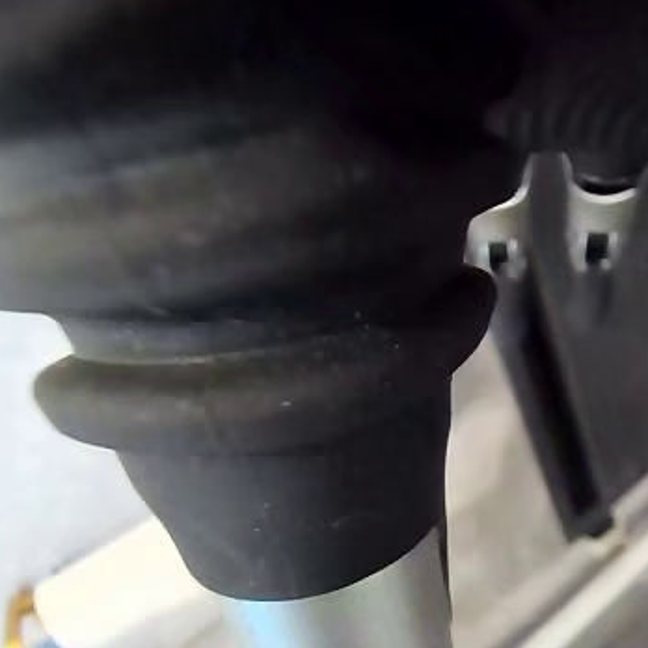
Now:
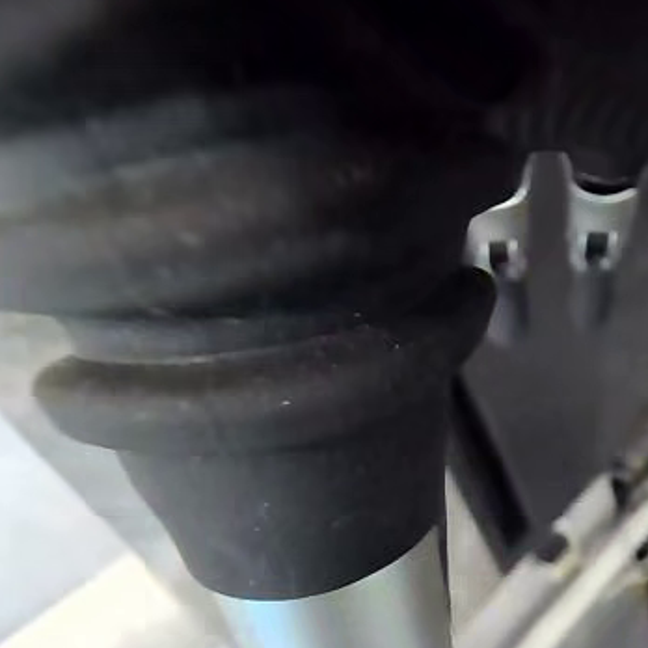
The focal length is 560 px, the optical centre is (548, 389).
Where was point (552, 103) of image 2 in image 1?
on the gripper
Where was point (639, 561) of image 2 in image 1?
out of view
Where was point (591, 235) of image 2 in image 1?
on the gripper
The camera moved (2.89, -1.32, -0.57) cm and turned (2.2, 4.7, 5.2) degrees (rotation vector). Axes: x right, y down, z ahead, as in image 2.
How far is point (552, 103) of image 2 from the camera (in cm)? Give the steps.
Same point in image 1: it moves with the camera, so can't triangulate
Depth ≈ 6.8 cm
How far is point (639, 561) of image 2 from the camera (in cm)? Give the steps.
Same point in image 1: out of view, so can't triangulate
Depth ≈ 125.4 cm
